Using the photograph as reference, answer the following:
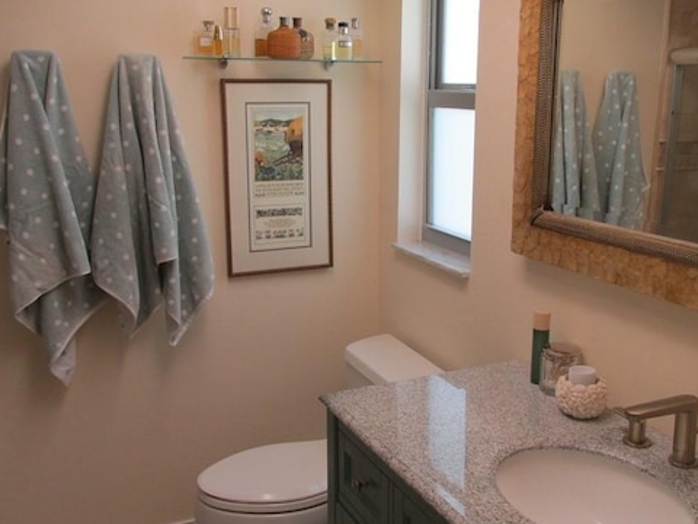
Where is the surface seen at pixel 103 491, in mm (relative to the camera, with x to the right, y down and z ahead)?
(-834, 781, 2584)

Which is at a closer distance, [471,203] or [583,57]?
[583,57]

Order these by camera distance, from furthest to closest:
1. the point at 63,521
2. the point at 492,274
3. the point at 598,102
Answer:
1. the point at 63,521
2. the point at 492,274
3. the point at 598,102

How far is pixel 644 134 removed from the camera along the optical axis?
1.55m

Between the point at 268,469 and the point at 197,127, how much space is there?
1.12m

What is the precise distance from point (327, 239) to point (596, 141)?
1.23 m

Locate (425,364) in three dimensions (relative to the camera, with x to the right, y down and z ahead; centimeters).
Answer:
(25, 33, 239)

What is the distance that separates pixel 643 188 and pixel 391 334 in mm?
1361

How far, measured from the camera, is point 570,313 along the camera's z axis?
184 cm

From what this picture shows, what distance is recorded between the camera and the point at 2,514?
2465 mm

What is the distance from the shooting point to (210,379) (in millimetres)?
2651

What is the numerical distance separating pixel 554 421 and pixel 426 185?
1171mm

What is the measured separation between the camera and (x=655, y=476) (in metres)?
1.43

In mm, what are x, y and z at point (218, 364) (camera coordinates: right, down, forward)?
(-458, 362, 2653)

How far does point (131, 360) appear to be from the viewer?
2523mm

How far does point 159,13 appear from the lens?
2328 mm

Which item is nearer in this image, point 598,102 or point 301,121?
point 598,102

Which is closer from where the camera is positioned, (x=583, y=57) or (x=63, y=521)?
(x=583, y=57)

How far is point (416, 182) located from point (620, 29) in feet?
3.67

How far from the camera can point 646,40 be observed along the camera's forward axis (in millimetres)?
1523

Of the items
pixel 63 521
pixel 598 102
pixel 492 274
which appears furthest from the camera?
pixel 63 521

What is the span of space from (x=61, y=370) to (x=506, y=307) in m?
1.37

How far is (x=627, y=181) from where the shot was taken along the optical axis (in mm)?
1610
